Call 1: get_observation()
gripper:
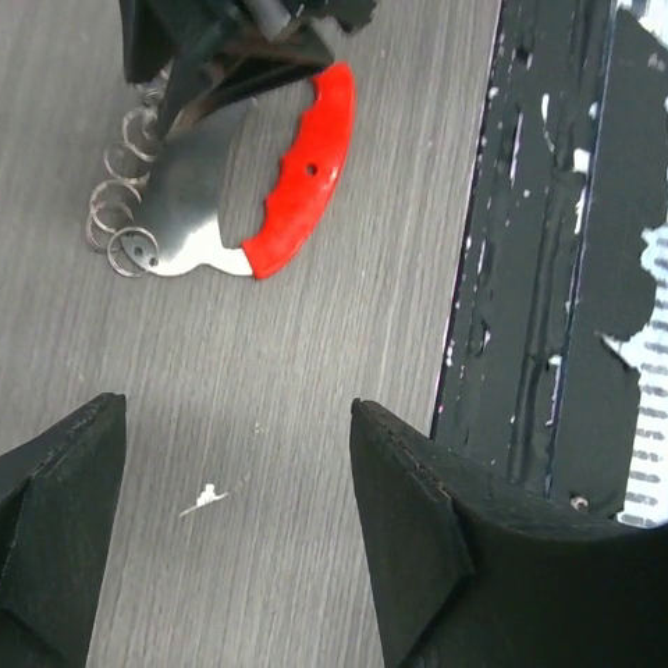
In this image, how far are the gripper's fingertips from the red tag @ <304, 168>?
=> 17.8 cm
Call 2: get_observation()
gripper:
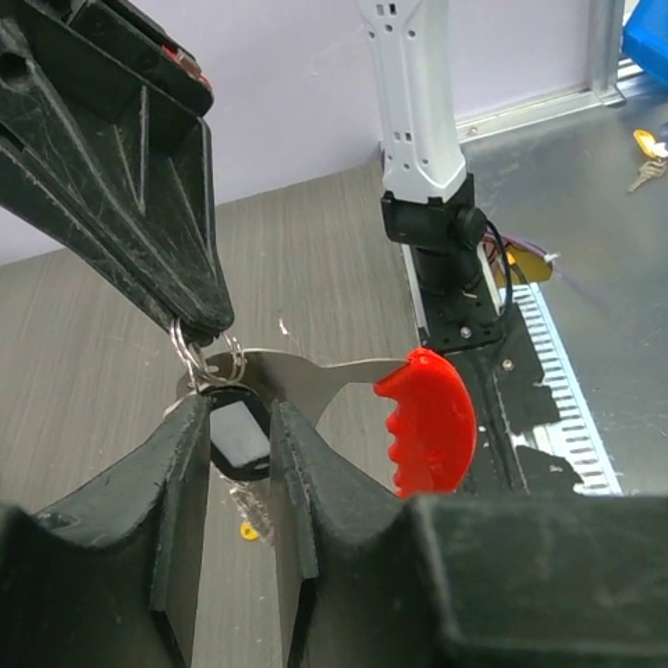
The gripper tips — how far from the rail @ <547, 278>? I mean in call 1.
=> 22.3 cm
